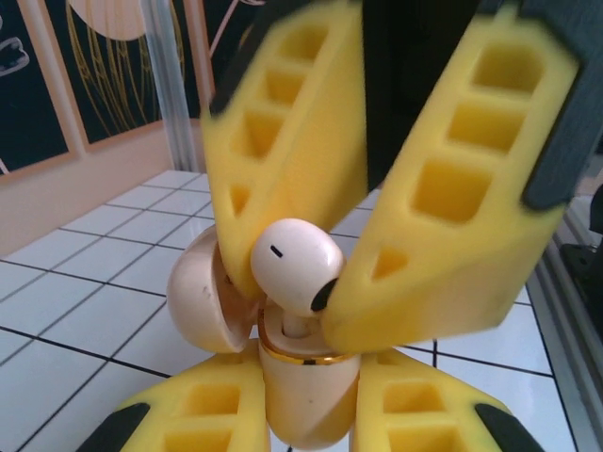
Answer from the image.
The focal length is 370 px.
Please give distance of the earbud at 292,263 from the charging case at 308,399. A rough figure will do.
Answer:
28 millimetres
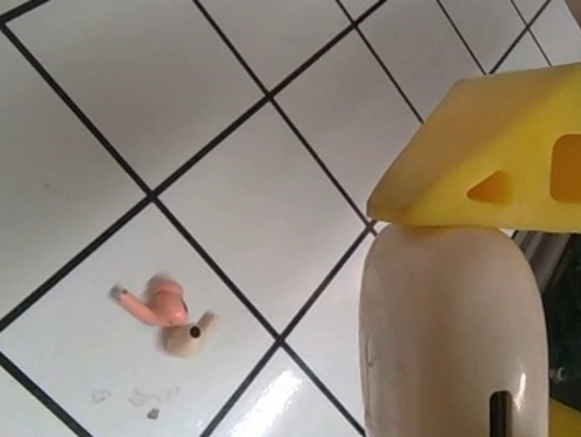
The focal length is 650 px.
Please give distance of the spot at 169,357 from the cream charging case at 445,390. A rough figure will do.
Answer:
246 millimetres
